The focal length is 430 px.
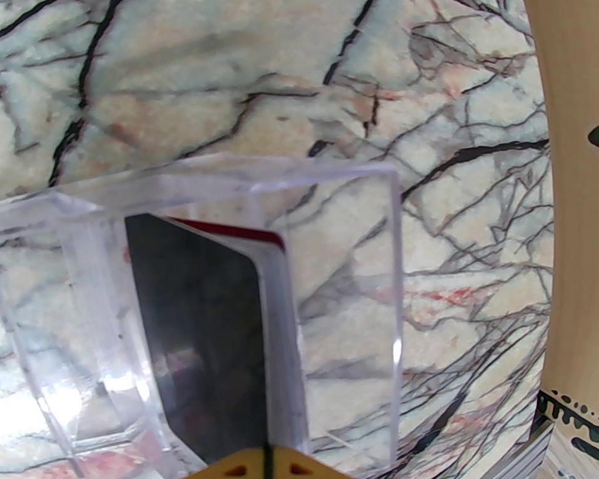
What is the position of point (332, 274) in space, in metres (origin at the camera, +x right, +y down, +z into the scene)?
(0.014, 0.014, 0.174)

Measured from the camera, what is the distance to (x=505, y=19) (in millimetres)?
187

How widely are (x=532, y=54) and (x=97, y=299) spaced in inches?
10.02

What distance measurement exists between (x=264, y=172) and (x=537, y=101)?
0.573 feet

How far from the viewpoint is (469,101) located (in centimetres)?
18.5

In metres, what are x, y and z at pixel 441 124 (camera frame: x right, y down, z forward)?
(0.065, -0.052, 0.180)

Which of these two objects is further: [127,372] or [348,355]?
[348,355]

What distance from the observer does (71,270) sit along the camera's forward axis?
12.9cm

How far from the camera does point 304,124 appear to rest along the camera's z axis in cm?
15.3

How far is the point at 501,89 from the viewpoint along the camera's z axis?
194 mm

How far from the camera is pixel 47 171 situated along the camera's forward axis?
4.67 inches

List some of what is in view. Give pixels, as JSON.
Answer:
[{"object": "dark card", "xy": [203, 325]}]

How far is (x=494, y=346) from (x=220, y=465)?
216 millimetres

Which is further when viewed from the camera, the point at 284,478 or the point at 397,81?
the point at 397,81

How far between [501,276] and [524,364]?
95 mm

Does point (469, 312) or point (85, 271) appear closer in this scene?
point (85, 271)

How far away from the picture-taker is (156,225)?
4.30 inches

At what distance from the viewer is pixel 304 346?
0.176 meters
